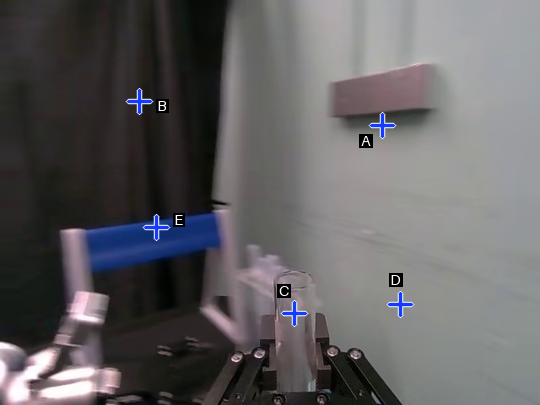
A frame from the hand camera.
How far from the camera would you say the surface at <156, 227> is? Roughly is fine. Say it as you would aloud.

Sixty-eight centimetres

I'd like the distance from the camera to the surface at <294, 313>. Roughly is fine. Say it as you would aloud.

Fourteen centimetres

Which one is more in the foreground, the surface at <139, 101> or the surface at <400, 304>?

The surface at <400, 304>

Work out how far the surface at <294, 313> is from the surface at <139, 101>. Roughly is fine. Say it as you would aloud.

One hundred nine centimetres

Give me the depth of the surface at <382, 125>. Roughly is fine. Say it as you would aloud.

Seventy-two centimetres

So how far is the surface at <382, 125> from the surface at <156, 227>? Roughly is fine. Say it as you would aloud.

Fifty-three centimetres

